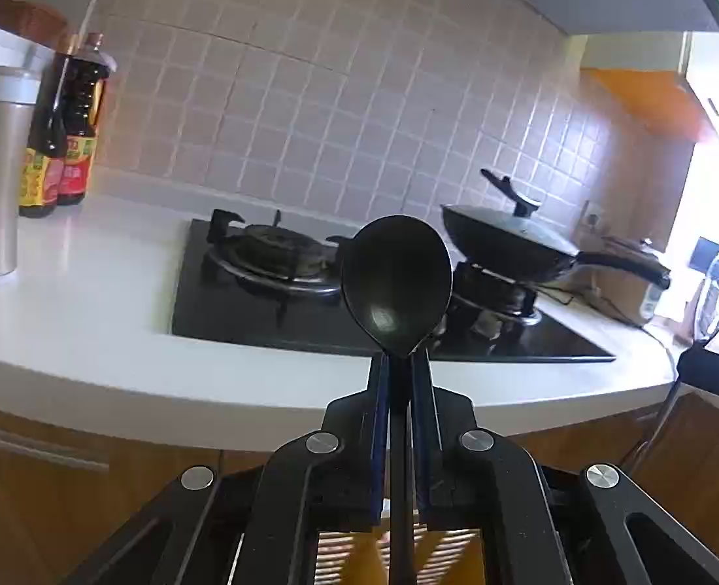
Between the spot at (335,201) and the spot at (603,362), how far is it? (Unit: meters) approx. 0.63 m
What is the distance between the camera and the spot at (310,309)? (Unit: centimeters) approx. 48 cm
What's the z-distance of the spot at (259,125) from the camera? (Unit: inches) approx. 29 in
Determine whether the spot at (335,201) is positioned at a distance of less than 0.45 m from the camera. no
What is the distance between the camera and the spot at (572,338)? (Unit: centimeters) approx. 68 cm
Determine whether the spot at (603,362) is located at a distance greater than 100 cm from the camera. no
